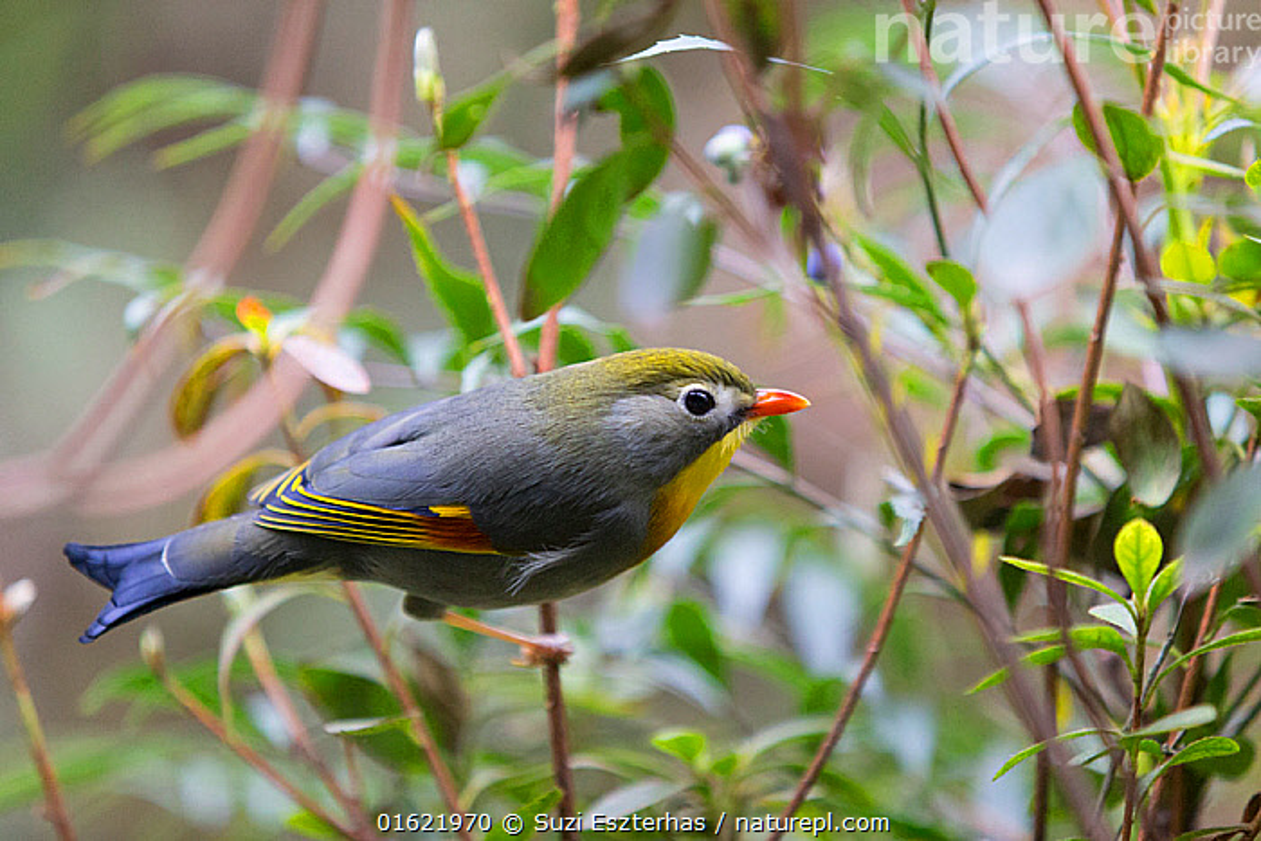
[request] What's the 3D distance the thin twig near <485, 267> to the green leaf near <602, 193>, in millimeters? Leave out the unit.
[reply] 64
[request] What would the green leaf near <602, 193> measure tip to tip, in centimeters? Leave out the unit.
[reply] 4.8
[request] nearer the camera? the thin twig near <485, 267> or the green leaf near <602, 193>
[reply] green leaf
